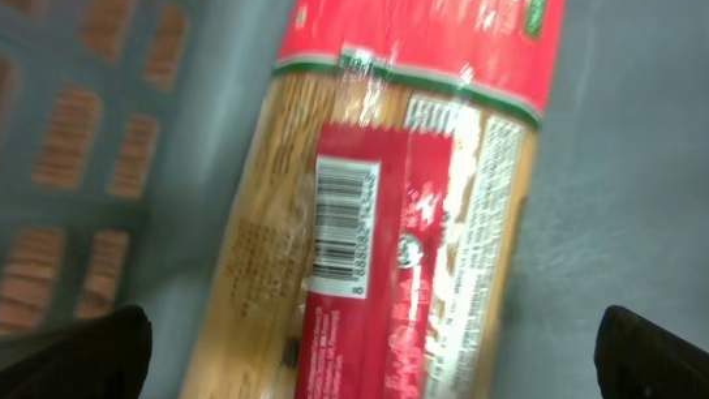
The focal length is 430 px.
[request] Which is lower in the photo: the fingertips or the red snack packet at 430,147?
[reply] The fingertips.
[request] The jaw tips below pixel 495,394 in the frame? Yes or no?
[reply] No.
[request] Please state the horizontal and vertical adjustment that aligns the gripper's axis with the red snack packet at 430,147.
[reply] Right by 1.7 cm / up by 3.3 cm.
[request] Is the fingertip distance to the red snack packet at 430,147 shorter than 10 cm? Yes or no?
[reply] Yes.
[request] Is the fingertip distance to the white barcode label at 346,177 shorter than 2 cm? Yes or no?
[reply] No.
